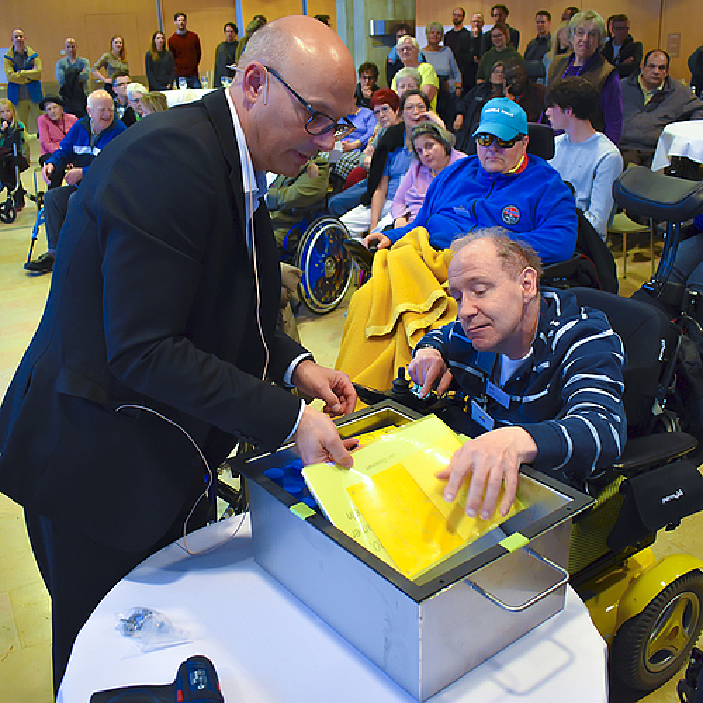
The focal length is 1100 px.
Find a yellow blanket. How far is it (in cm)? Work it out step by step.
Position in the image: (395, 310)
Endpoints: (356, 381), (428, 234)
Size in the image = √((428 - 356)² + (381 - 234)²) = 164 px
True size ≈ 47.0 cm
Distance from the camera = focal length × true size / size in the image = 1100 × 47.0 / 164 = 315.2 cm
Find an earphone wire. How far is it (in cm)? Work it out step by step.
Position in the image: (201, 495)
Endpoints: (145, 405), (221, 546)
Size in the image = √((221 - 145)² + (546 - 405)²) = 160 px
True size ≈ 29.2 cm
Distance from the camera = focal length × true size / size in the image = 1100 × 29.2 / 160 = 200.8 cm
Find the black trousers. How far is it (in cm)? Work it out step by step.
Position in the image: (90, 570)
Endpoints: (51, 601), (200, 482)
Size in the image = √((200 - 51)² + (601 - 482)²) = 191 px
True size ≈ 33.8 cm
Distance from the camera = focal length × true size / size in the image = 1100 × 33.8 / 191 = 194.7 cm
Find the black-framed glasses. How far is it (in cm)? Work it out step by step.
Position in the image: (317, 117)
Endpoints: (265, 68), (343, 137)
Size in the image = √((343 - 265)² + (137 - 68)²) = 104 px
True size ≈ 17.1 cm
Distance from the camera = focal length × true size / size in the image = 1100 × 17.1 / 104 = 180.9 cm
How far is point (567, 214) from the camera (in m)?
3.158
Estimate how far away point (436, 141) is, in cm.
388.2
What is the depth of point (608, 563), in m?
2.250
